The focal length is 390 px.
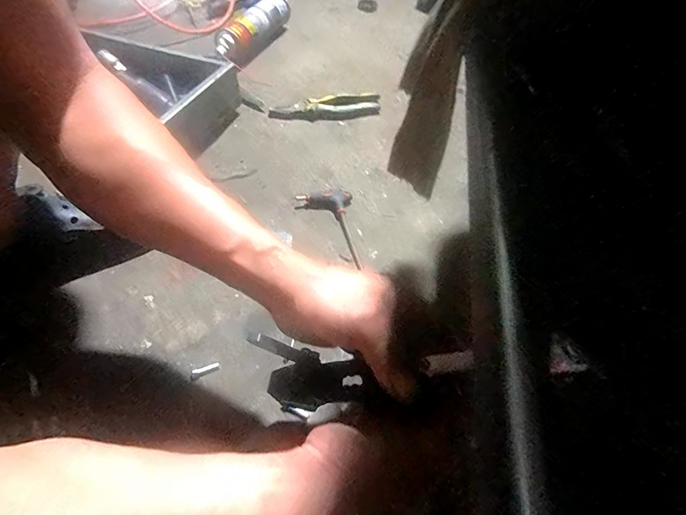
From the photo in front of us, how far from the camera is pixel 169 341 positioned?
0.403 metres

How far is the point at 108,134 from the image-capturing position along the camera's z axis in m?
0.254

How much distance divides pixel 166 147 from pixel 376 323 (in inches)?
7.63

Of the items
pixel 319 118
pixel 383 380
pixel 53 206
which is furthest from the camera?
pixel 319 118

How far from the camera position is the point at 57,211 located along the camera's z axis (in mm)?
410

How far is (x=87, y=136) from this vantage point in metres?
0.250

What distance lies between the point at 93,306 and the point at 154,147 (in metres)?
0.252

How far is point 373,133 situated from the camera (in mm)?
670

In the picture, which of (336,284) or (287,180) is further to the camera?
(287,180)

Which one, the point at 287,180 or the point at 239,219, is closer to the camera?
the point at 239,219

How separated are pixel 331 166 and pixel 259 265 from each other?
1.238ft

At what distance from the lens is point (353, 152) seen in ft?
2.083

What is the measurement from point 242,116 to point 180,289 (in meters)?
0.370

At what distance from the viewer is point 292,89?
729 millimetres

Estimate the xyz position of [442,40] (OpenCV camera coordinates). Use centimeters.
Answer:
(5.5, -12.1, 22.0)

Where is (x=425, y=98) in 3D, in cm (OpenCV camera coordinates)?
(5.0, -9.8, 24.2)

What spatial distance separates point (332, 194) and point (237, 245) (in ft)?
0.988

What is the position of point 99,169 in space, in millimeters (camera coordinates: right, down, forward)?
(-167, -60, 253)

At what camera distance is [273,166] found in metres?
0.608

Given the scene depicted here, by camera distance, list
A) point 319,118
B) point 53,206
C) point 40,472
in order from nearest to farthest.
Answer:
point 40,472
point 53,206
point 319,118

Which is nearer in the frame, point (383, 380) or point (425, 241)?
point (383, 380)

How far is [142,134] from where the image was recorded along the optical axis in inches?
10.39

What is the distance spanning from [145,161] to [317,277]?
0.477 ft
